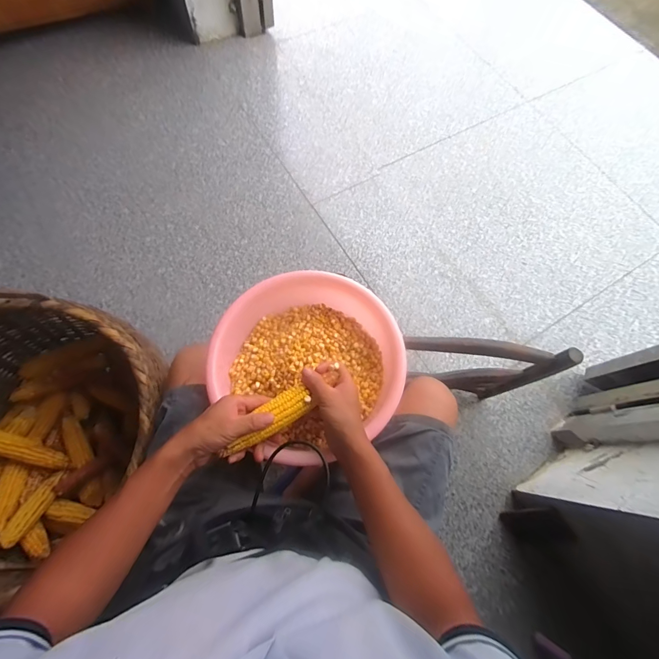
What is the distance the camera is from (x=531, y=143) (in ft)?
4.436

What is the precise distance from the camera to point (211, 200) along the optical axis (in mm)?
1217

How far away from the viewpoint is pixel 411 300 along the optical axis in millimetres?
1122

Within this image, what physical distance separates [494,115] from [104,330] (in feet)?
5.093

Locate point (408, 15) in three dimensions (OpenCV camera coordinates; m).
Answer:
(0.356, -1.429, 1.571)

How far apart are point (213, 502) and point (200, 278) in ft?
2.453

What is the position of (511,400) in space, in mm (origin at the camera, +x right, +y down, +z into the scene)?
(513, 197, 1030)

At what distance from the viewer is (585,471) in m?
0.807

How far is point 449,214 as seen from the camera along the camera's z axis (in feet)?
4.059

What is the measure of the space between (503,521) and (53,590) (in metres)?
0.945

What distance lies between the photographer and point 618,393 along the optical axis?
89.5 cm

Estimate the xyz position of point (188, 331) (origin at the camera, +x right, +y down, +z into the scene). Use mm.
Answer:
(-412, 4, 1057)

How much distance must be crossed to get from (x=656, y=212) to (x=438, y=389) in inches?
49.52

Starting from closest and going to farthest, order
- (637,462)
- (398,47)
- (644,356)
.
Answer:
(637,462) < (644,356) < (398,47)

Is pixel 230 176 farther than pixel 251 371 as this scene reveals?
Yes

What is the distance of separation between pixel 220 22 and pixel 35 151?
86.6 centimetres

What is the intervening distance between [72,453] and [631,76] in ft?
7.702

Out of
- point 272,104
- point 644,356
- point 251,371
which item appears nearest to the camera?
point 251,371

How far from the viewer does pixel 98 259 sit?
1111 mm

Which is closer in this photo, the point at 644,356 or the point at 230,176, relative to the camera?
the point at 644,356

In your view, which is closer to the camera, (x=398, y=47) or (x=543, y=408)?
(x=543, y=408)

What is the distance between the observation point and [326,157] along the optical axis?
1283mm

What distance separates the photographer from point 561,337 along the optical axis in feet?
3.618
